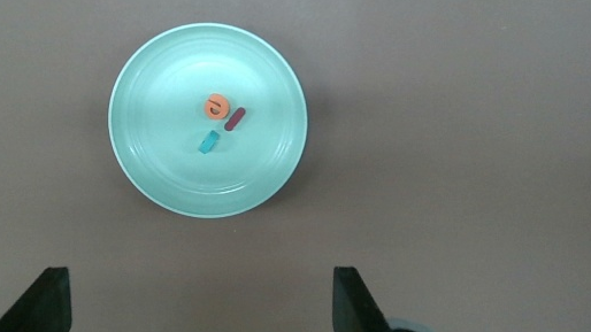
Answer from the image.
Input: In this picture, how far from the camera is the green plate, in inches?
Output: 18.3 in
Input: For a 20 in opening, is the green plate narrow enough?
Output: yes
